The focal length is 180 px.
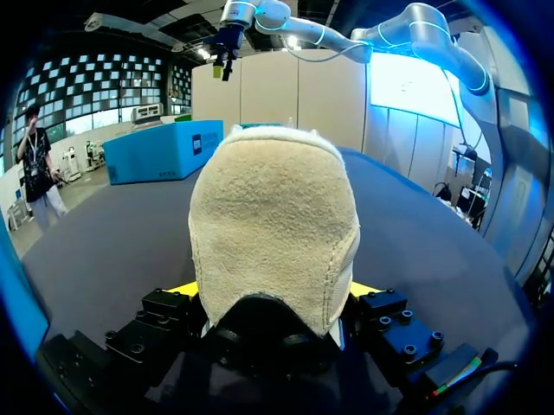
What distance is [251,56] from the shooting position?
1.76 metres

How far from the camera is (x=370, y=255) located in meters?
0.17

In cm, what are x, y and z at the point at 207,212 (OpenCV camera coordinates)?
(-2.6, 0.0, 6.6)

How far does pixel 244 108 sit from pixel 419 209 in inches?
95.74

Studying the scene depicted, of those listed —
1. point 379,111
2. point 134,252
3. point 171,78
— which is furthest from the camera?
point 171,78

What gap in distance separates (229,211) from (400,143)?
2.53 meters

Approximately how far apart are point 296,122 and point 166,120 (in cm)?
297.7

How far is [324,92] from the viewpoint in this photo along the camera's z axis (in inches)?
69.35

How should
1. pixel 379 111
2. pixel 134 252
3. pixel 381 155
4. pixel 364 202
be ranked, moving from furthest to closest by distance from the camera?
1. pixel 381 155
2. pixel 379 111
3. pixel 364 202
4. pixel 134 252

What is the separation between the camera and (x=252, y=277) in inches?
2.48

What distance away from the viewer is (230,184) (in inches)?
2.38

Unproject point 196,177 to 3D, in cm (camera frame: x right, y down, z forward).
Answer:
(-19.2, -8.3, 40.9)

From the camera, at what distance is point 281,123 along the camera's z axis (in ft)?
6.92

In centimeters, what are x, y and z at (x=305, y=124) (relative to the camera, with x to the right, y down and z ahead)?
(36.1, -105.8, 203.0)

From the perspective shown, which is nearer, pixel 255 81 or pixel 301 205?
pixel 301 205

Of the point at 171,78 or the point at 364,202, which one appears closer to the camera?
the point at 364,202

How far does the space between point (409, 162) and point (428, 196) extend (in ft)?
7.16

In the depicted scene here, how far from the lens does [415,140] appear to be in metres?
1.75

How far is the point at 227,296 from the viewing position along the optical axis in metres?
0.06

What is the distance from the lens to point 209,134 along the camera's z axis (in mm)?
524

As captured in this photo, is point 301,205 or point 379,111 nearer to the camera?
point 301,205

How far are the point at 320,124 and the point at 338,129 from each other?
0.734 feet

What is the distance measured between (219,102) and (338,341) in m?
2.78
